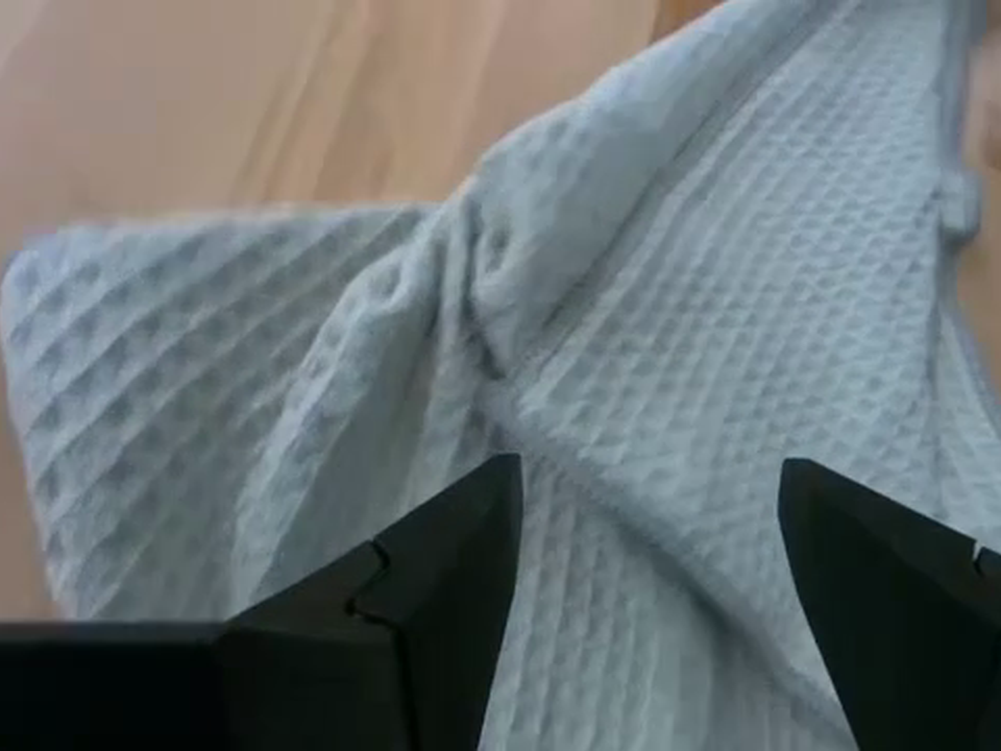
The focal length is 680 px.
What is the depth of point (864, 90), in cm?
24.7
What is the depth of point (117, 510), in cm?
13.8
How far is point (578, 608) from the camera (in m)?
0.162
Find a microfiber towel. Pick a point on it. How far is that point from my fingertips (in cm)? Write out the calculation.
Where the fingertips would meet: pixel (658, 498), depth ~ 11.0 cm
Microfiber towel: pixel (657, 316), depth ~ 19.1 cm
Ahead = object depth - fingertip depth = 19.1 - 11.0 = 8.1 cm
Right of the fingertips ~ 0.7 cm
Down from the fingertips ~ -3.7 cm
Total distance = sqrt(ahead**2 + right**2 + down**2) = sqrt(8.1**2 + 0.7**2 + (-3.7)**2) = 8.9 cm
